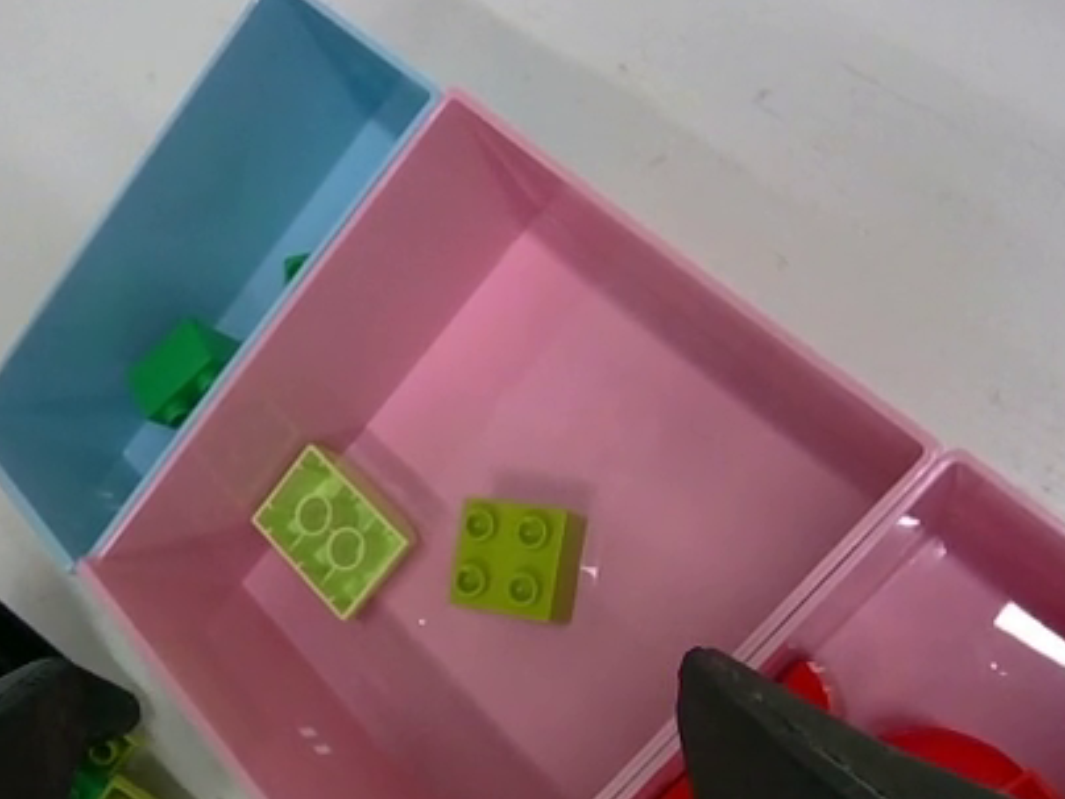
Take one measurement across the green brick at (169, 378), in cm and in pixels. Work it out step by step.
Actual span ≈ 3.4 cm
Edges: (143, 412), (208, 329)
Apparent span = √((208 - 143)² + (412 - 329)²) = 105 px
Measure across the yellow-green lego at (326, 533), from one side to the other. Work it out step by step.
Actual span ≈ 3.4 cm
Edges: (293, 567), (372, 488)
Apparent span = √((372 - 293)² + (567 - 488)²) = 112 px
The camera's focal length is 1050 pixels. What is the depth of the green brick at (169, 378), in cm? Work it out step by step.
Depth = focal length × actual span / apparent span = 1050 × 3.4 / 105 = 34.0 cm
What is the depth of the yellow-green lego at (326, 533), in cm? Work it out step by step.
Depth = focal length × actual span / apparent span = 1050 × 3.4 / 112 = 31.9 cm
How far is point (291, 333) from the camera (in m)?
0.280
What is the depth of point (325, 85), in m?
0.328
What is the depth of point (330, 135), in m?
0.342
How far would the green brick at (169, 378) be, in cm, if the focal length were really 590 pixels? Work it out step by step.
Depth = focal length × actual span / apparent span = 590 × 3.4 / 105 = 19.1 cm
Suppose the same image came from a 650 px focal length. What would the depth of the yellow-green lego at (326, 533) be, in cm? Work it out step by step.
Depth = focal length × actual span / apparent span = 650 × 3.4 / 112 = 19.7 cm
